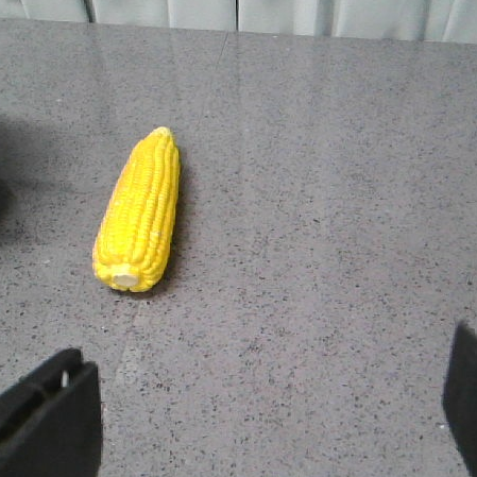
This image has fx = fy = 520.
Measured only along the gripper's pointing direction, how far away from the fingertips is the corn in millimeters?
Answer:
Approx. 224 mm.
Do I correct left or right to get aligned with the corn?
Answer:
Left, no doubt.
